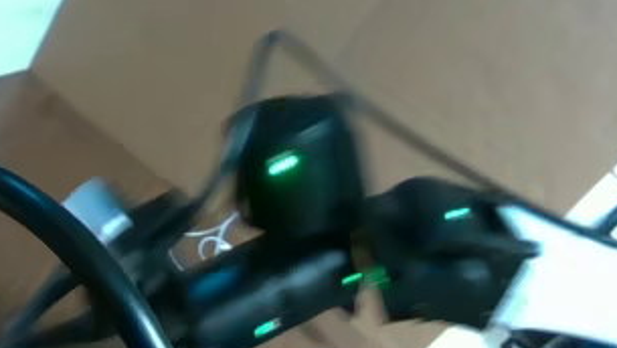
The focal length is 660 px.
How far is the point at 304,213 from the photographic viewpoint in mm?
339

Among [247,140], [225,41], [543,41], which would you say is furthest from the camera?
[225,41]

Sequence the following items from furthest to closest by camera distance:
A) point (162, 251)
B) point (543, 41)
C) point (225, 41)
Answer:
point (225, 41), point (543, 41), point (162, 251)

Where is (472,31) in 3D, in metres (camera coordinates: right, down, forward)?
(0.217, -0.195, 0.954)

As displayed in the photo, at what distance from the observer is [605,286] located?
379 millimetres

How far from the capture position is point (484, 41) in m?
0.956

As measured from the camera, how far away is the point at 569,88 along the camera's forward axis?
0.958 metres

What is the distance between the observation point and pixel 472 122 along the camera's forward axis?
0.992m

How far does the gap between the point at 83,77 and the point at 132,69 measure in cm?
9.2

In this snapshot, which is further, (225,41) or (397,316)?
(225,41)

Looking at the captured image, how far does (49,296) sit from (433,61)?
731 mm

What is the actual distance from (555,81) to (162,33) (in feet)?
1.868

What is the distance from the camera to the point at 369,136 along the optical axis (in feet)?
3.350

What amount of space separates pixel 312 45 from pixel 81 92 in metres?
0.399

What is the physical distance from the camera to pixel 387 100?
1.001 metres

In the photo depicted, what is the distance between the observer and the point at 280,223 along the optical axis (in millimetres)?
342

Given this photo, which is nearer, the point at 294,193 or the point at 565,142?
the point at 294,193

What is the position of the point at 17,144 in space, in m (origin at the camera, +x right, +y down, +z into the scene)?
(-0.417, -0.043, 0.888)

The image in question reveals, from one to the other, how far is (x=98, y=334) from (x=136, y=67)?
2.380 ft

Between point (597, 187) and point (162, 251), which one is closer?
point (162, 251)

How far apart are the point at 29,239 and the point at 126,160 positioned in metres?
0.328

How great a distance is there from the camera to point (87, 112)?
3.558ft

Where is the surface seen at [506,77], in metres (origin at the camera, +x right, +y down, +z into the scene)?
(0.265, -0.132, 0.966)
